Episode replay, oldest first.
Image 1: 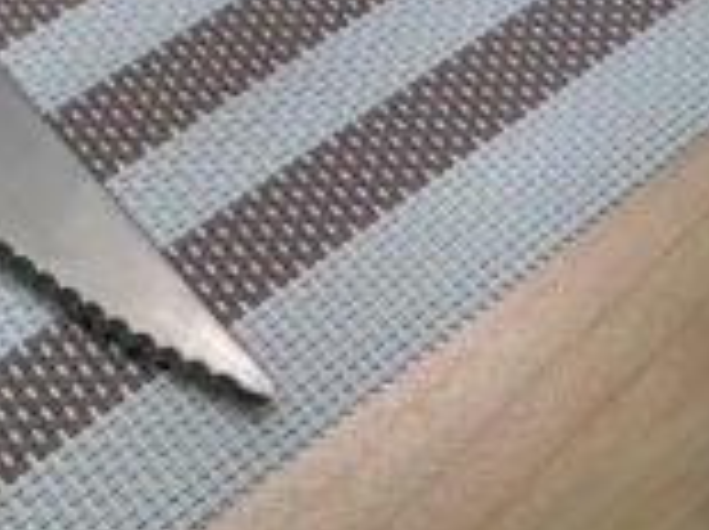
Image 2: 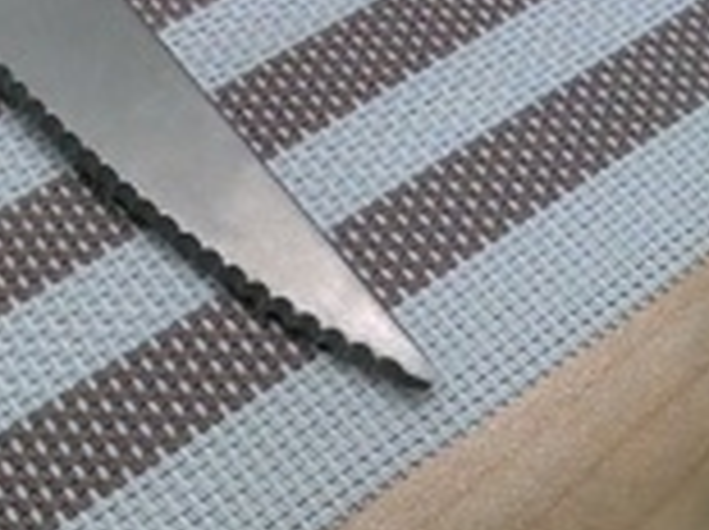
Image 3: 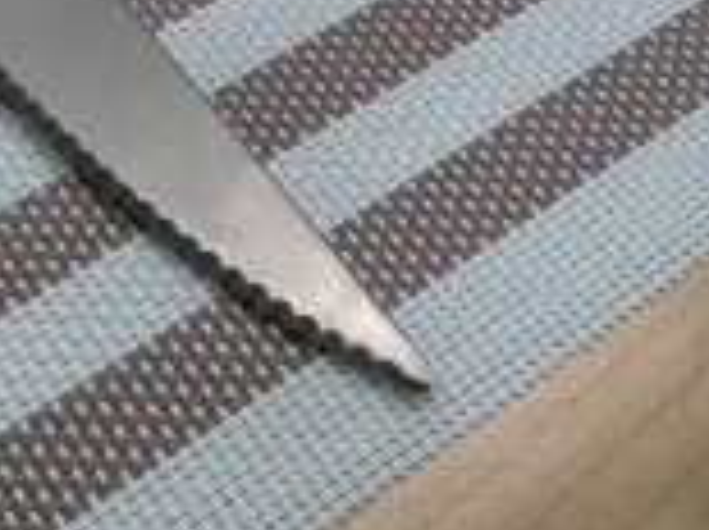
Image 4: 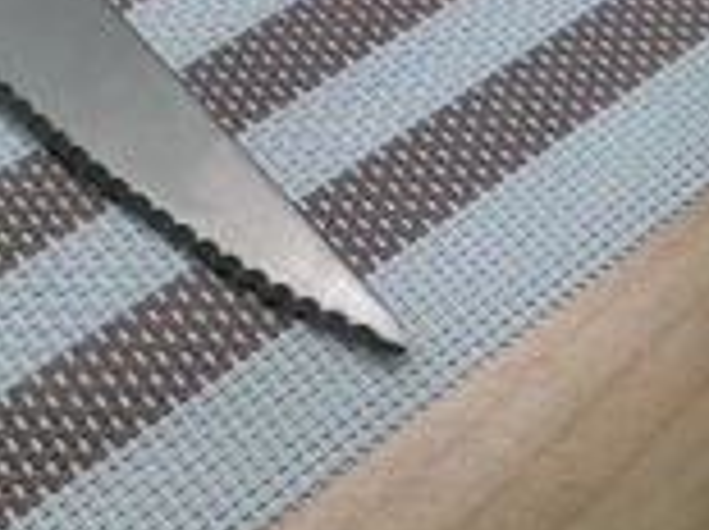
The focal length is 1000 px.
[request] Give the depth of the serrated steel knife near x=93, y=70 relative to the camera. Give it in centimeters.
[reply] I'd estimate 11.6 centimeters.
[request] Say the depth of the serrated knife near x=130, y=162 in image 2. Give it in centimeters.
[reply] Around 10.9 centimeters.
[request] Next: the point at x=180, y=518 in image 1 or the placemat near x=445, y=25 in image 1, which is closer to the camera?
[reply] The point at x=180, y=518 in image 1, it seems.
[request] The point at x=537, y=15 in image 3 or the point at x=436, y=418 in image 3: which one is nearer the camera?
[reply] Going with the point at x=436, y=418 in image 3.
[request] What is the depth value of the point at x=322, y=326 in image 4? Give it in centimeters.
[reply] Around 10.4 centimeters.
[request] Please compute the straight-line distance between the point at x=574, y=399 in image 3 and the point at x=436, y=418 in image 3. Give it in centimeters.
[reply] ~1.4 centimeters
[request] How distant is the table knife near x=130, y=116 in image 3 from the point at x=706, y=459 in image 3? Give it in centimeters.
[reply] The distance is about 7.2 centimeters.
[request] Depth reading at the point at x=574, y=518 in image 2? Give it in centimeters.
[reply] Depth: 9.8 centimeters.
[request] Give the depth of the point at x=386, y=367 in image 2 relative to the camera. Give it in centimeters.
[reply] Roughly 10.3 centimeters from the viewpoint.
